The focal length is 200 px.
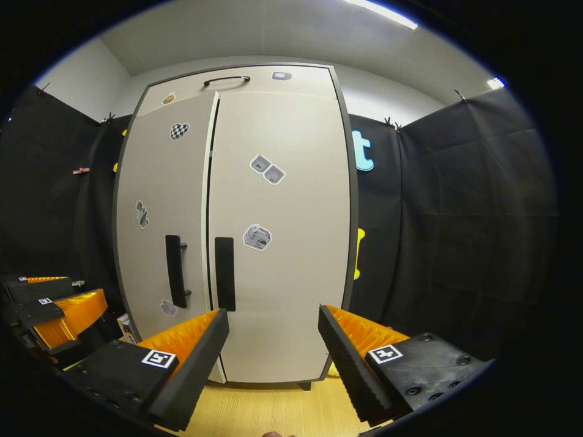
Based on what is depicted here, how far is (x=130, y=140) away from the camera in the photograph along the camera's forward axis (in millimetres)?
299

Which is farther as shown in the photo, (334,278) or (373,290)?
(373,290)

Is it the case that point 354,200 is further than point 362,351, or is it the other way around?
point 354,200

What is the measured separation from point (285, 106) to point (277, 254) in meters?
0.336

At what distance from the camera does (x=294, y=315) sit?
325 mm

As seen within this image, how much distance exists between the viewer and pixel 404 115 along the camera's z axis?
1.203m

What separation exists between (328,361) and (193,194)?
489 mm

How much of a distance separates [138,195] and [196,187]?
14.0 centimetres

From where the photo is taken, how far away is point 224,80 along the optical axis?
0.353 metres

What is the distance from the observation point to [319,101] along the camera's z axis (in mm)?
360

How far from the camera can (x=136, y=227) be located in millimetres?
293

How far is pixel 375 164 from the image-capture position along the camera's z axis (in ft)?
3.596

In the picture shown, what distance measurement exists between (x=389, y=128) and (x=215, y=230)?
1.425 m

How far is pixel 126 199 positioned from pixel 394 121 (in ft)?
5.468

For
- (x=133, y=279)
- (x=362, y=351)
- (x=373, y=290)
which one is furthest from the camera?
(x=373, y=290)

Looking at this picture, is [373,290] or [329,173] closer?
[329,173]

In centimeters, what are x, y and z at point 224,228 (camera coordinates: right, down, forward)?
(-11.3, 2.0, 31.3)

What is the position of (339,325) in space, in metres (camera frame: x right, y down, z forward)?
(0.034, 0.078, 0.106)

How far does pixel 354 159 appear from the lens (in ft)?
1.198

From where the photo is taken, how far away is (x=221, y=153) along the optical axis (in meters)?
0.317

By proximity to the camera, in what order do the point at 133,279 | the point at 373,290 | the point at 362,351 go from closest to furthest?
1. the point at 362,351
2. the point at 133,279
3. the point at 373,290

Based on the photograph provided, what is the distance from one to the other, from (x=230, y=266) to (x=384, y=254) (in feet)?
3.399

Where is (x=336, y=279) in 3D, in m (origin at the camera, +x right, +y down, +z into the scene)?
(0.087, 0.126, 0.341)
